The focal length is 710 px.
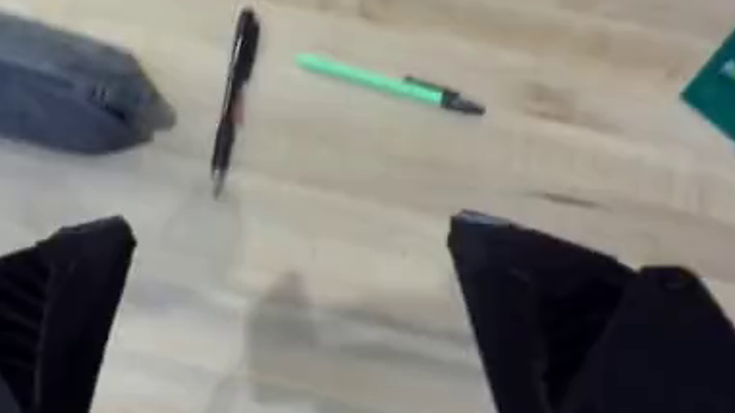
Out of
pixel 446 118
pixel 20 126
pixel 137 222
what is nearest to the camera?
pixel 20 126

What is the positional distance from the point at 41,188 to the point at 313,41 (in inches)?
9.12

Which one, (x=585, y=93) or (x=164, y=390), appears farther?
(x=585, y=93)

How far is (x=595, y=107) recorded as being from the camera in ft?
1.816

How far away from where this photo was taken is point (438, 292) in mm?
521

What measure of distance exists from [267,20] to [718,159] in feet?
1.162

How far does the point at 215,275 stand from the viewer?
504mm

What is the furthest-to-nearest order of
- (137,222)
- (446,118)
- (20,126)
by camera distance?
(446,118) > (137,222) > (20,126)

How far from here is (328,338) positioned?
1.668ft

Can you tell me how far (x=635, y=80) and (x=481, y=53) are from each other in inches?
4.66

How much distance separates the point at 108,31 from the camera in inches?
20.38

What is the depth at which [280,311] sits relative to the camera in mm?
507

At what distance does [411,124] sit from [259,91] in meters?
0.117

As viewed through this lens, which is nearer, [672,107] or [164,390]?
[164,390]

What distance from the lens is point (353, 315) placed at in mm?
512

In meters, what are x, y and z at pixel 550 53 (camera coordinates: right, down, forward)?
(0.138, -0.118, 0.556)

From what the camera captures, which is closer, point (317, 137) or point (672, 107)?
point (317, 137)

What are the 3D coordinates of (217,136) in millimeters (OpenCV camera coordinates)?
(-112, -52, 512)

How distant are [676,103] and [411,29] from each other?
0.206m

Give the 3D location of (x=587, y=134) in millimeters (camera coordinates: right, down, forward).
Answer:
(163, -55, 550)

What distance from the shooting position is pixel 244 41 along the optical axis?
522mm

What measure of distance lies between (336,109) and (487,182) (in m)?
0.124

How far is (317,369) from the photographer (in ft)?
1.657
